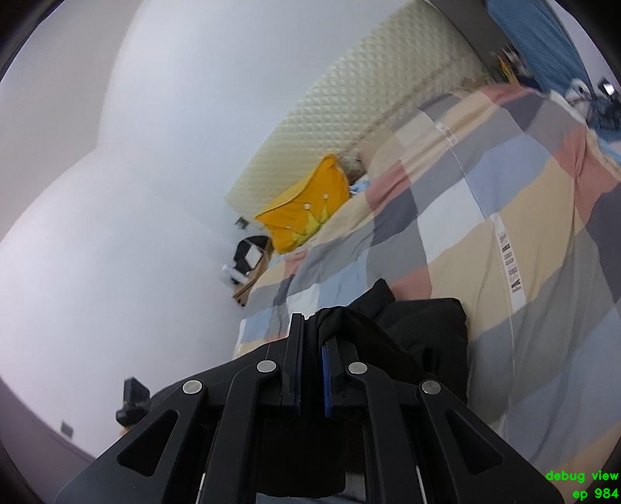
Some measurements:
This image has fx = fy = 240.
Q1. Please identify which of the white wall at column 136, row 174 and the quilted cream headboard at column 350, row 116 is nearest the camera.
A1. quilted cream headboard

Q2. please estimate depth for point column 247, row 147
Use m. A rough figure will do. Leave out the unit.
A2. 1.3

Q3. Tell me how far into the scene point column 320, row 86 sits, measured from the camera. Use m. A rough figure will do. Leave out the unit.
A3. 0.9

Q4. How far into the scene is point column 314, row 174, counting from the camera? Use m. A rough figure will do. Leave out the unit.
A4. 1.2

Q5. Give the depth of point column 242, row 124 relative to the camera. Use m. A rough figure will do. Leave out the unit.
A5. 1.2

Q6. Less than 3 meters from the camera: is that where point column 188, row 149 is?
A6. yes

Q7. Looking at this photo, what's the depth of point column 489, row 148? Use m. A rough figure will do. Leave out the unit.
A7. 0.5

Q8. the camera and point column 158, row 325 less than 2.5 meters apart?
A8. yes

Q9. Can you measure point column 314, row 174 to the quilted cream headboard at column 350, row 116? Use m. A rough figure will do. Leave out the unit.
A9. 0.4

